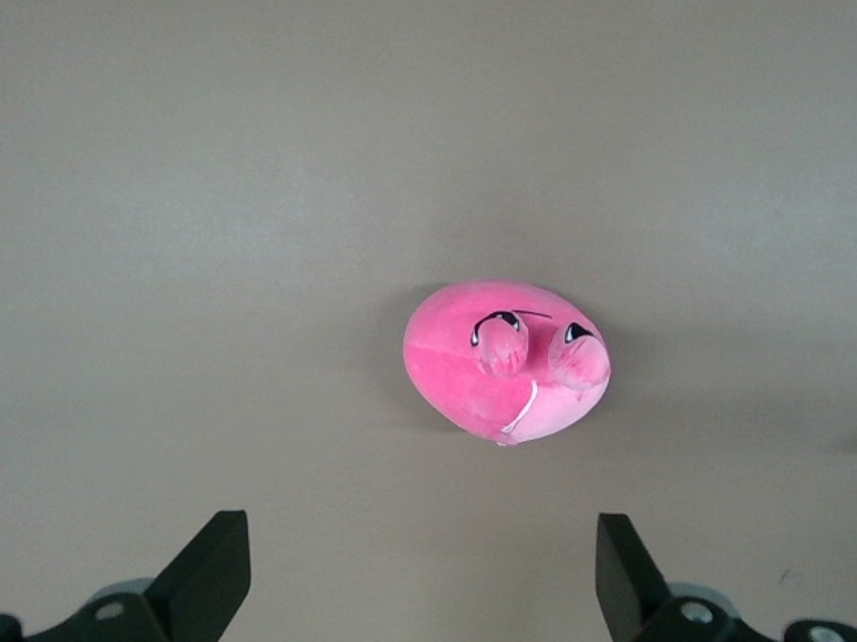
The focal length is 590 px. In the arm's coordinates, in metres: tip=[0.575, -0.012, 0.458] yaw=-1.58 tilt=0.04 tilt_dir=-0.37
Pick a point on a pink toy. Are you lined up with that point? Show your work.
Pink toy: at (504, 356)
Spot straight below the gripper: (443, 378)
Error right in the picture ≈ 0.046 m
Error up in the picture ≈ 0.024 m
Picture right, in the arm's axes = (cos(yaw), sin(yaw)) = (cos(-1.58), sin(-1.58)) = (-0.009, -1.000)
Picture up, in the arm's axes = (-sin(yaw), cos(yaw)) = (1.000, -0.009)
Move = error right × picture right + error up × picture up = 0.046 × (-0.009, -1.000) + 0.024 × (1.000, -0.009) = (0.024, -0.046) m
Goal = tip + move = (0.575, -0.012) + (0.024, -0.046) = (0.599, -0.058) m
Length of the move = √(0.024² + (-0.046)²) = 0.052 m
Lined up (within 0.02 m)? 0.052 ≥ 0.02, so no
